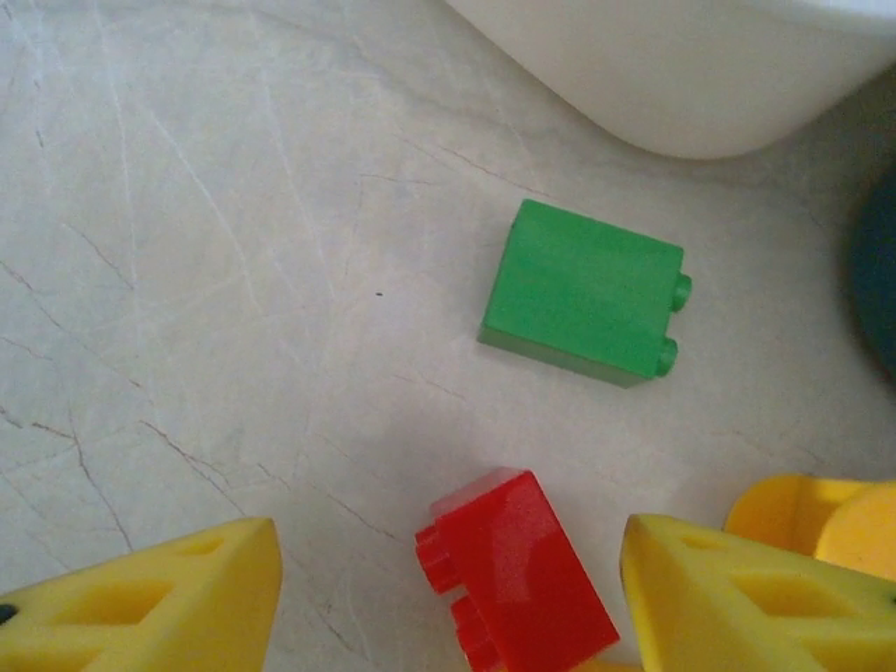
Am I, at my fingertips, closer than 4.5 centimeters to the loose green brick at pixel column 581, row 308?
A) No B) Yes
A
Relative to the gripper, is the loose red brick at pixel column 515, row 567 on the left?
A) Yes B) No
B
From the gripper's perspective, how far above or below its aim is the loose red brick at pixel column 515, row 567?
down: 0.5 centimeters
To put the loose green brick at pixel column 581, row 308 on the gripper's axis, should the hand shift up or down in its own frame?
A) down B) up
B
